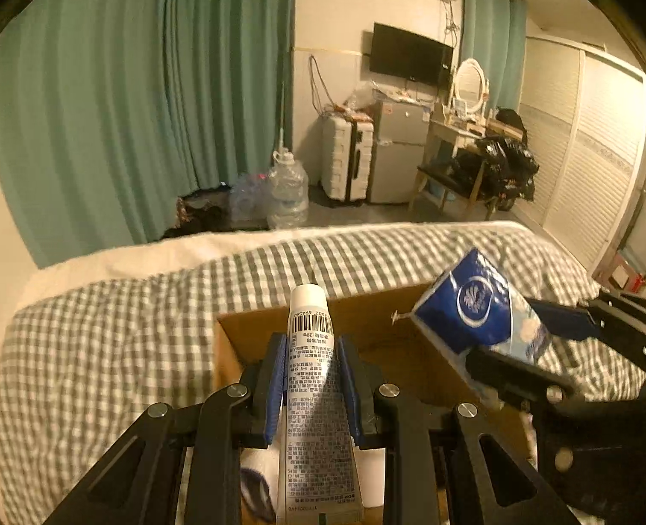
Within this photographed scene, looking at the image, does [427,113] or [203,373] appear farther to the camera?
[427,113]

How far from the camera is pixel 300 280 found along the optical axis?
34.4cm

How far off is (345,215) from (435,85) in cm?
140.2

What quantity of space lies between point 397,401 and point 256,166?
1.922 metres

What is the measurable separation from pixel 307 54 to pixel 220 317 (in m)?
1.946

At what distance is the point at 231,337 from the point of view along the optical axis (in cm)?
20.8

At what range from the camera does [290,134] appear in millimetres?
1743

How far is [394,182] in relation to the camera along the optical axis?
186.7cm

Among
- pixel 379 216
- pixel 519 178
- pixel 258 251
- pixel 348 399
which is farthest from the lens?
pixel 379 216

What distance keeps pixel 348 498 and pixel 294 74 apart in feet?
6.602

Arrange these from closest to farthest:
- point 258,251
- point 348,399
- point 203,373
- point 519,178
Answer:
point 348,399, point 203,373, point 258,251, point 519,178

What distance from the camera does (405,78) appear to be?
1637 mm

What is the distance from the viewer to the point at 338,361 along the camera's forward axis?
4.31 inches

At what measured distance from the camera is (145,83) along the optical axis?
3.044 ft

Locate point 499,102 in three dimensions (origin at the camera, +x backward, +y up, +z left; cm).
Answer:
(-172.3, 152.0, -167.6)

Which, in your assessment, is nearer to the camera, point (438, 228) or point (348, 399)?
point (348, 399)

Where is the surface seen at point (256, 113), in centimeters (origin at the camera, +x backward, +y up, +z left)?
(-150.6, 98.9, 43.0)

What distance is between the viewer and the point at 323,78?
1568 mm

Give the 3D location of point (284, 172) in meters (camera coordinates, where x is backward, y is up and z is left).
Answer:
(-1.459, 0.524, 0.218)

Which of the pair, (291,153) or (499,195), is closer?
(499,195)

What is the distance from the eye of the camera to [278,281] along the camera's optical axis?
34.2 cm

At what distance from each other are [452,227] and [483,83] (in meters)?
2.266

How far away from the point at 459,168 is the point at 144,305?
1.685 metres
